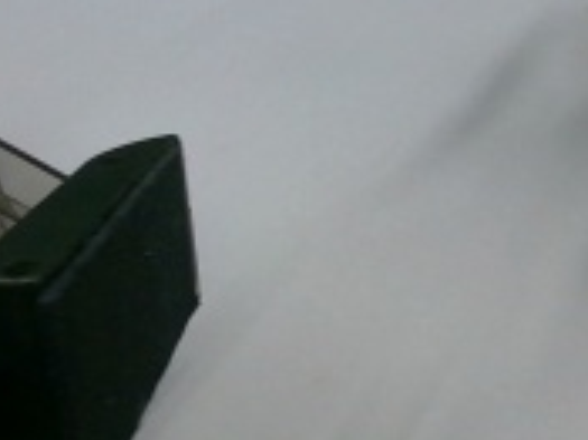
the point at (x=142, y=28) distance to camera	39.2 centimeters
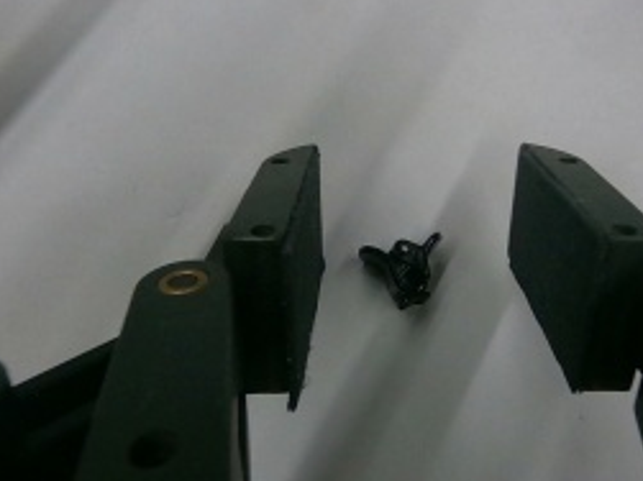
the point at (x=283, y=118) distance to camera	12.5 centimeters
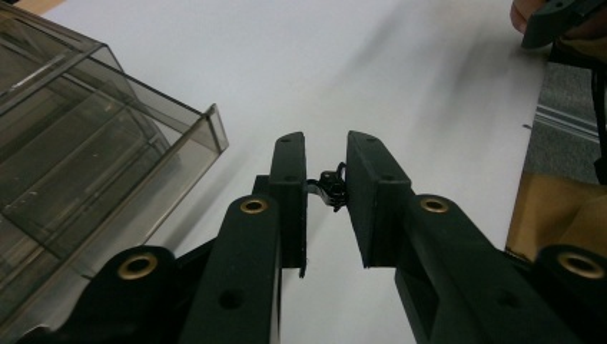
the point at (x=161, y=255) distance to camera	6.3 centimeters
